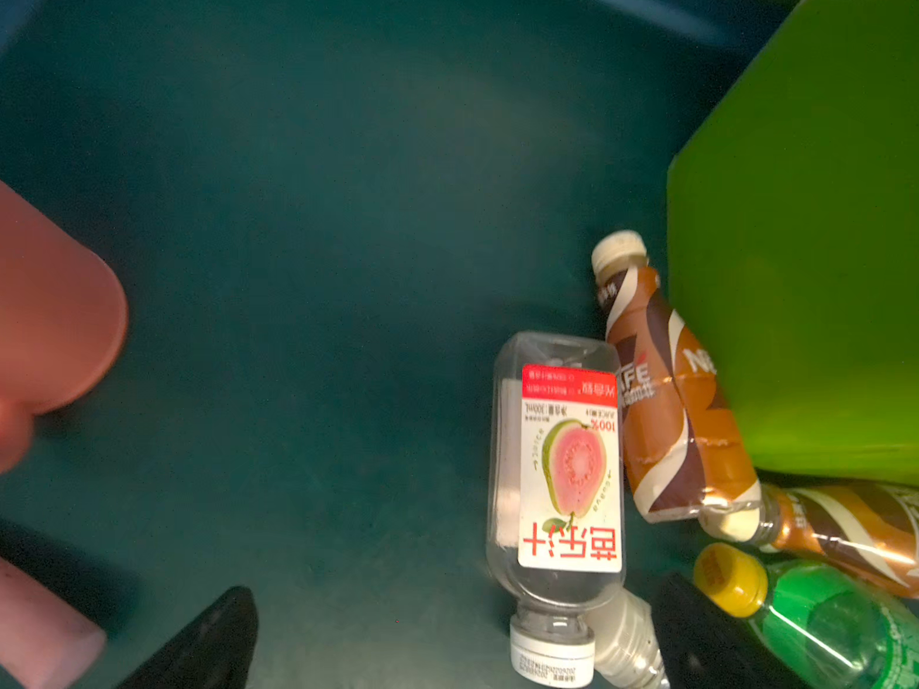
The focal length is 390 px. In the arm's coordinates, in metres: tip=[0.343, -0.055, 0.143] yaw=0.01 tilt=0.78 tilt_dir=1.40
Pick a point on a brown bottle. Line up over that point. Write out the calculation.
Brown bottle: pixel (691, 473)
Going straight down, the gripper lands at: (404, 548)
Error right in the picture ≈ 0.133 m
Error up in the picture ≈ 0.034 m
Picture right, in the arm's axes = (cos(yaw), sin(yaw)) = (cos(0.01), sin(0.01)) = (1.000, 0.010)
Picture up, in the arm's axes = (-sin(yaw), cos(yaw)) = (-0.010, 1.000)
Move = error right * picture right + error up * picture up = 0.133 * (1.000, 0.010) + 0.034 * (-0.010, 1.000) = (0.133, 0.035) m
New position = tip + move = (0.343, -0.055) + (0.133, 0.035) = (0.476, -0.020) m
Distance to move = sqrt(0.133^2 + 0.035^2) = 0.138 m
Lined up before moving (within 0.02 m)? 0.138 >= 0.02, so no
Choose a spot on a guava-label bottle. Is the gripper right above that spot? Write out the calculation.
Guava-label bottle: pixel (554, 517)
Going straight down, the gripper lands at: (404, 548)
Error right in the picture ≈ 0.067 m
Error up in the picture ≈ 0.015 m
Picture right, in the arm's axes = (cos(yaw), sin(yaw)) = (cos(0.01), sin(0.01)) = (1.000, 0.010)
Picture up, in the arm's axes = (-sin(yaw), cos(yaw)) = (-0.010, 1.000)
Move = error right * picture right + error up * picture up = 0.067 * (1.000, 0.010) + 0.015 * (-0.010, 1.000) = (0.067, 0.016) m
New position = tip + move = (0.343, -0.055) + (0.067, 0.016) = (0.410, -0.039) m
Distance to move = sqrt(0.067^2 + 0.016^2) = 0.069 m
Lined up (within 0.02 m)? 0.069 >= 0.02, so no
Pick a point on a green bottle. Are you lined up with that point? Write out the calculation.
Green bottle: pixel (847, 636)
Going straight down, the gripper lands at: (404, 548)
Error right in the picture ≈ 0.214 m
Error up in the picture ≈ -0.039 m
Picture right, in the arm's axes = (cos(yaw), sin(yaw)) = (cos(0.01), sin(0.01)) = (1.000, 0.010)
Picture up, in the arm's axes = (-sin(yaw), cos(yaw)) = (-0.010, 1.000)
Move = error right * picture right + error up * picture up = 0.214 * (1.000, 0.010) + (-0.039) * (-0.010, 1.000) = (0.214, -0.037) m
New position = tip + move = (0.343, -0.055) + (0.214, -0.037) = (0.557, -0.092) m
Distance to move = sqrt(0.214^2 + (-0.037)^2) = 0.217 m
Lined up (within 0.02 m)? 0.217 >= 0.02, so no
